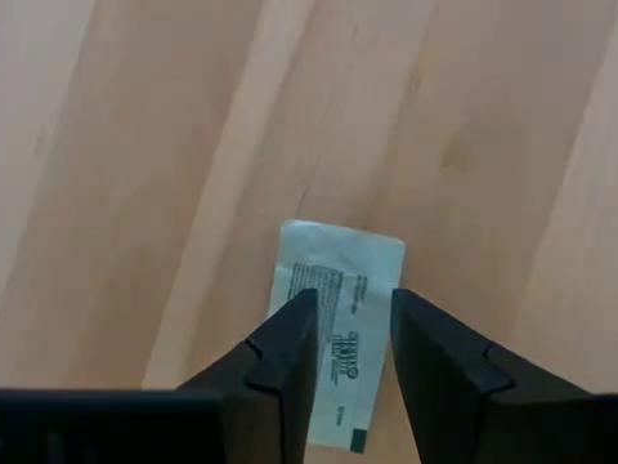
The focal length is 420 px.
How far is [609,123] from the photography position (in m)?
0.11

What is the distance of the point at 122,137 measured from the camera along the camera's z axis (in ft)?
0.39

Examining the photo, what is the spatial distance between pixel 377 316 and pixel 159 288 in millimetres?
60

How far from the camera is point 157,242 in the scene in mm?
117

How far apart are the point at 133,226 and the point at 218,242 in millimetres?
25

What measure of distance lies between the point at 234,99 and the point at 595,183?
0.329 ft

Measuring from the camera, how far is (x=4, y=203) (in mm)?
122

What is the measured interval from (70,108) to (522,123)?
12.7 centimetres

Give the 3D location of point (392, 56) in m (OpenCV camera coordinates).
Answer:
(0.023, -0.049, 0.115)

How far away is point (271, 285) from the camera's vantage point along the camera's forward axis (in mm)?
113

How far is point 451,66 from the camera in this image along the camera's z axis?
0.11 m

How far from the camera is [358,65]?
0.12m

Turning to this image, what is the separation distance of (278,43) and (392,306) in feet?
0.26

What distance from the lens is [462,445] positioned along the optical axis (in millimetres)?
67

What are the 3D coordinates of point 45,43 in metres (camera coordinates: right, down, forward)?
(-0.077, -0.055, 0.124)

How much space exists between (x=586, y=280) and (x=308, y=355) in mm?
82

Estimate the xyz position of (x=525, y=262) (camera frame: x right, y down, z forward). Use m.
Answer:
(0.057, 0.008, 0.109)

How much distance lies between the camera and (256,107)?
117mm
